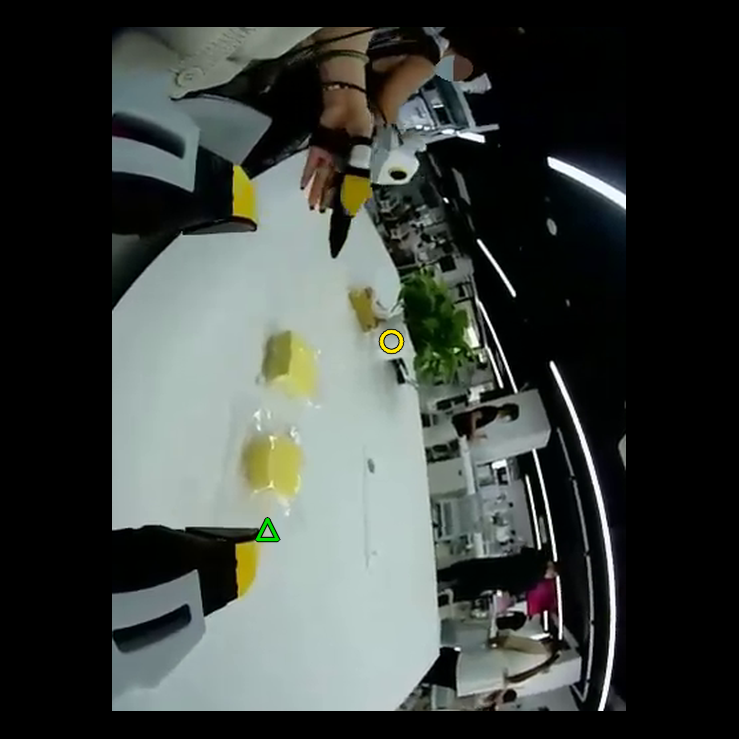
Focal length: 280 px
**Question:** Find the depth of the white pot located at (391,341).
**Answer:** From the lens, the white pot located at (391,341) is about 90.5 cm away.

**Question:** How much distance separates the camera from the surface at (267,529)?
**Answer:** From the viewpoint of this photo, the surface at (267,529) is 29.5 cm away.

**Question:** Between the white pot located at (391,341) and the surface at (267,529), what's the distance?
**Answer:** From the white pot located at (391,341) to the surface at (267,529) it is 70.4 cm.

